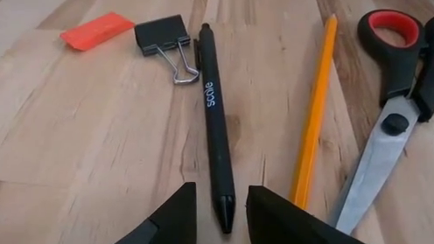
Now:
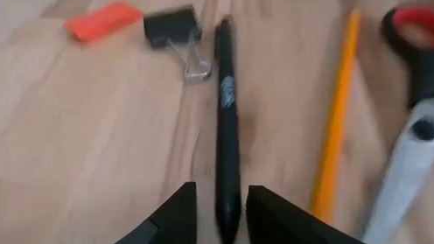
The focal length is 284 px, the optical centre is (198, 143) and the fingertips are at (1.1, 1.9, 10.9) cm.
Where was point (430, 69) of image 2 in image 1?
[399, 69]
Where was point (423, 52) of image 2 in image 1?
[393, 53]
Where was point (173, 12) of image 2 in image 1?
[162, 21]
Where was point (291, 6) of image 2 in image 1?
[274, 14]
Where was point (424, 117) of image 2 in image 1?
[392, 115]
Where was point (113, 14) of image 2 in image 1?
[106, 24]
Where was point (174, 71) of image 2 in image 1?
[164, 77]
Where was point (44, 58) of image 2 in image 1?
[41, 67]
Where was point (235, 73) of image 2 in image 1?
[222, 77]
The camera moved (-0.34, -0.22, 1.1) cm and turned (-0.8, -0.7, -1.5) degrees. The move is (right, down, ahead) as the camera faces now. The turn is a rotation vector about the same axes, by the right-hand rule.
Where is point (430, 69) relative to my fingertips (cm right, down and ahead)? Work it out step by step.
Match in image 1: (399, 69)
Lens distortion: small
Corrected for the turn = (399, 69) rotated by (0.8, 0.7, 1.5) degrees = (407, 69)
Shift in x = 407 - 430 = -23 px
Pixels from centre = 407 - 198 = 209 px
Depth = (focal length · move right - pixels from centre · move ahead) / shift = (284 · (-0.34) - 209 · 1.1) / (-23) = (-96.56 - 229.9) / (-23) = -326.46 / (-23) = 14.2 cm
Right of the camera ≈ 11.8 cm
Down from the camera ≈ -3.8 cm
Offset = (right, down, depth) - fingertips = (11.8, -3.8, 14.2) - (1.1, 1.9, 10.9) = (10.7, -5.7, 3.3) cm
Between the fingers? no
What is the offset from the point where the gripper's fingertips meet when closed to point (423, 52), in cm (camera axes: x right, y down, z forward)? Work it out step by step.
Match in image 1: (393, 53)
Lens distortion: small
Corrected for the turn = (393, 53) rotated by (0.8, 0.7, 1.5) degrees = (401, 53)
Shift in x = 401 - 423 = -22 px
Pixels from centre = 401 - 198 = 203 px
Depth = (focal length · move right - pixels from centre · move ahead) / shift = (284 · (-0.34) - 203 · 1.1) / (-22) = (-96.56 - 223.3) / (-22) = -319.86 / (-22) = 14.5 cm
Right of the camera = (x - centre x) · depth / focal length = (423 - 198) · 14.5 / 284 = 11.5 cm
Down from the camera = (y - centre y) · depth / focal length = (52 - 143) · 14.5 / 284 = -4.6 cm
Offset = (right, down, depth) - fingertips = (11.5, -4.6, 14.5) - (1.1, 1.9, 10.9) = (10.4, -6.5, 3.6) cm
Between the fingers? no
